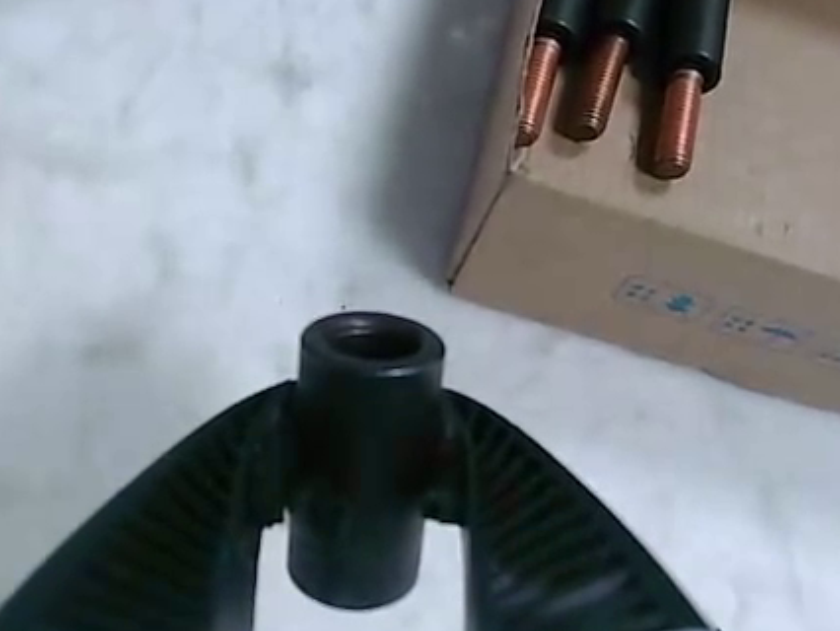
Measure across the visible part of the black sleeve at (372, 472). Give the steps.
Real size: about 4.3 cm
Edge pixels: (367, 608), (379, 313)
Size in the image = sqrt((379 - 367)^2 + (608 - 313)^2) = 295 px
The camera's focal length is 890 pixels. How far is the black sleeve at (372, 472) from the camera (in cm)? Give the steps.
Depth = focal length * real size / size in the image = 890 * 4.3 / 295 = 13.0 cm
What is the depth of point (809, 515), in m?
0.203
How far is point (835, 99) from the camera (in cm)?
26.0
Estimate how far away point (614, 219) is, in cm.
17.0
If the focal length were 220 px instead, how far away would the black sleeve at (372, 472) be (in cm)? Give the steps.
Depth = focal length * real size / size in the image = 220 * 4.3 / 295 = 3.2 cm
